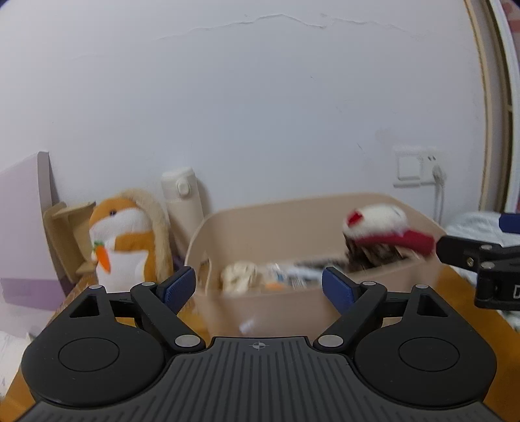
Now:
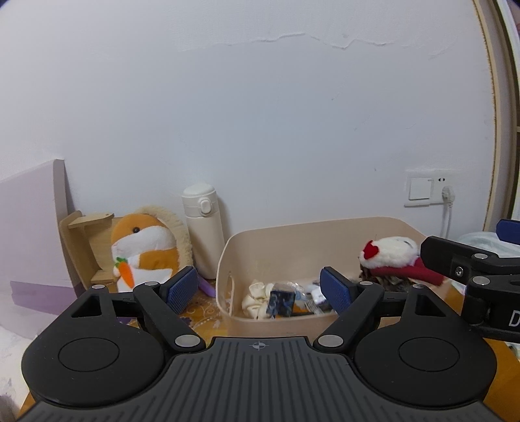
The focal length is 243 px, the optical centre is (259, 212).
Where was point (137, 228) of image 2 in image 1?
[114, 210]
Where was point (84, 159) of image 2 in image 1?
[67, 150]
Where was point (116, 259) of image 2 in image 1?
[94, 243]
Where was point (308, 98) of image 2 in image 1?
[286, 77]
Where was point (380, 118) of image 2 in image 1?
[363, 95]
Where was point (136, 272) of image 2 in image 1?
[112, 255]
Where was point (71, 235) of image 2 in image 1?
[55, 226]
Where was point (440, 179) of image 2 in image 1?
[430, 158]
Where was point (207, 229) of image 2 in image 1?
[185, 211]
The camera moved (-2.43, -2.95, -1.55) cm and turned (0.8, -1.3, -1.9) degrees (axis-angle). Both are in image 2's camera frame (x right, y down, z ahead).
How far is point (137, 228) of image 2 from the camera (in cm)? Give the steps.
Same point in image 1: (114, 210)
Lens distortion: too large to triangulate
Depth ≈ 34.4 cm
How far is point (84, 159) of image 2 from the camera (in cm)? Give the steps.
Same point in image 1: (67, 150)
Lens distortion: too large to triangulate
Depth ≈ 42.9 cm
